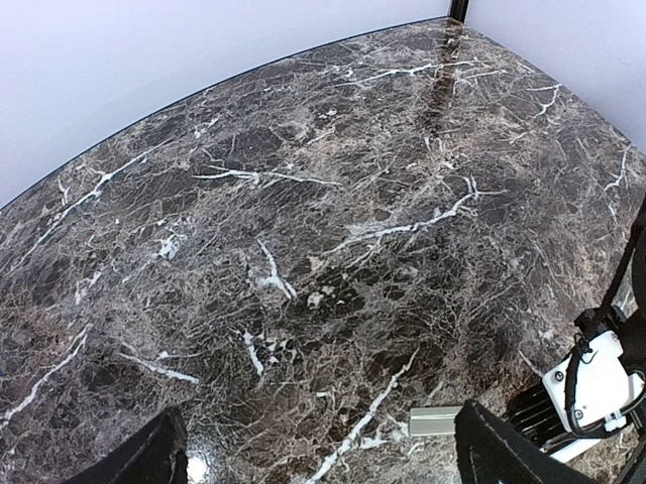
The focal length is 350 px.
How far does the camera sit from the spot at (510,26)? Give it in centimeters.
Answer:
about 58.0 centimetres
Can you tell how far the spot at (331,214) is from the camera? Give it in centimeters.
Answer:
about 34.6 centimetres
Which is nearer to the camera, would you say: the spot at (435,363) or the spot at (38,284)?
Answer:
the spot at (435,363)
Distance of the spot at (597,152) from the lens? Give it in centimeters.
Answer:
about 39.4 centimetres
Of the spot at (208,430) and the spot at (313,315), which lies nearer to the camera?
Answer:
the spot at (208,430)
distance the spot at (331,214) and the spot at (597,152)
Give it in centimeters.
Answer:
about 43.2 centimetres
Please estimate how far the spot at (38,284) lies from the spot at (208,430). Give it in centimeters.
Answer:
about 26.8 centimetres
